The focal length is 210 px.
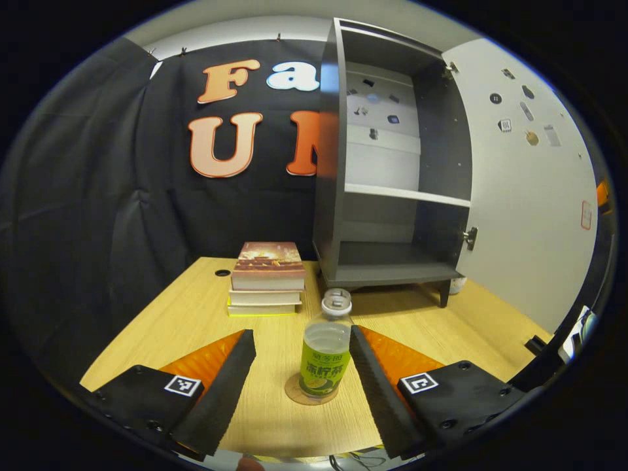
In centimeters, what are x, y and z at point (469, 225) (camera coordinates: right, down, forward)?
(38.3, -2.9, 40.8)

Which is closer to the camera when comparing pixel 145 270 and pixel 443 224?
pixel 443 224

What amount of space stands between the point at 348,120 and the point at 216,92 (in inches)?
23.36

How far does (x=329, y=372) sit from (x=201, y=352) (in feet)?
0.54

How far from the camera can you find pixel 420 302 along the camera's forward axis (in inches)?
20.10

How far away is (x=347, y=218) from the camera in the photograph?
2.126 ft

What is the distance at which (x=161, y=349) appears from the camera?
0.27 meters

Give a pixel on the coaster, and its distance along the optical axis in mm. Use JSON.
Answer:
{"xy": [296, 394], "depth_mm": 234}

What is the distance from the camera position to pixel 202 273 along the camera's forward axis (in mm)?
636

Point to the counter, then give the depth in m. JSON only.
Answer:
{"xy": [190, 320], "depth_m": 0.383}

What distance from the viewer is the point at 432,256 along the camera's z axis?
1.817 ft

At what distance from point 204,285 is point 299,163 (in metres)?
0.59

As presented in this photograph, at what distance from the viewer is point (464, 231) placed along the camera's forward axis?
43.2cm

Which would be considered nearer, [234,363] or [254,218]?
[234,363]

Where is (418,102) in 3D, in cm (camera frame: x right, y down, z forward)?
(41.3, -57.6, 56.7)

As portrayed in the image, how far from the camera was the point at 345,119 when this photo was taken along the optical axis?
1.114ft

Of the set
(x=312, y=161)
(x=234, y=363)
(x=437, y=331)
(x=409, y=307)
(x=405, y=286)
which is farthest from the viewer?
(x=312, y=161)

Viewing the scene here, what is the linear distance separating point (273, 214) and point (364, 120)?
52.4 centimetres

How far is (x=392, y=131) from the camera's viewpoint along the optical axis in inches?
24.13
